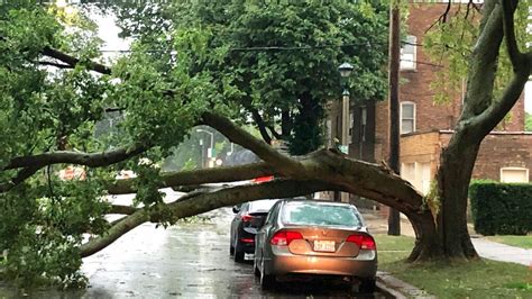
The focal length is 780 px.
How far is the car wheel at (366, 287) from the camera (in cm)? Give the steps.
Opposite edges: (358, 286), (375, 286)
Physical size ≈ 28.8 cm
Size in pixels = 375 − 358 = 17 px
Distance from the camera = focal length × physical size / size in pixels = 780 × 28.8 / 17 = 1321.4 cm
